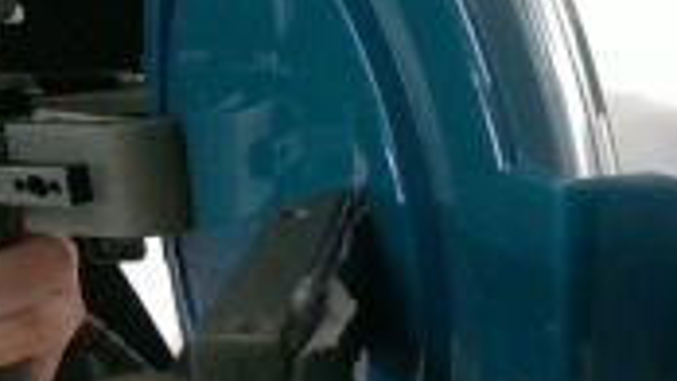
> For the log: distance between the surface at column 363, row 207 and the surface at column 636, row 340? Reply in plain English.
The distance from the surface at column 363, row 207 to the surface at column 636, row 340 is 4.1 cm.
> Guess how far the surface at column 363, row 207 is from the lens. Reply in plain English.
Looking through the camera, the surface at column 363, row 207 is about 10.3 cm away.
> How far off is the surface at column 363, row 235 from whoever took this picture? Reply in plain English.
The camera is separated from the surface at column 363, row 235 by 10.0 cm.
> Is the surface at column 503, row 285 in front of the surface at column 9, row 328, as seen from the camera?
Yes.
